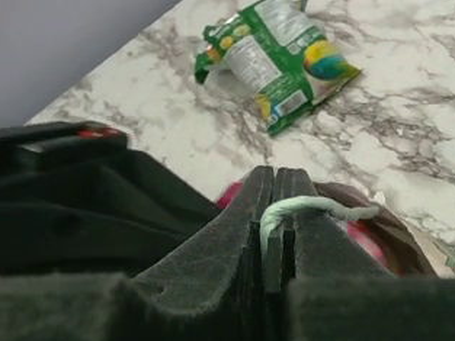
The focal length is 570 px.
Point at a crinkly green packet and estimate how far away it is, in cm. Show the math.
Position in the image: (279, 54)
Opposite edges: (237, 13), (304, 113)
Size in pixels = √((304 - 237)² + (113 - 13)²) = 120 px
Actual size ≈ 13.9 cm
Depth = focal length · actual size / size in pixels = 570 · 13.9 / 120 = 66.0 cm
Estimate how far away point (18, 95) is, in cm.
81.3
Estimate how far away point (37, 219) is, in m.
0.174
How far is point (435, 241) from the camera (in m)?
0.509
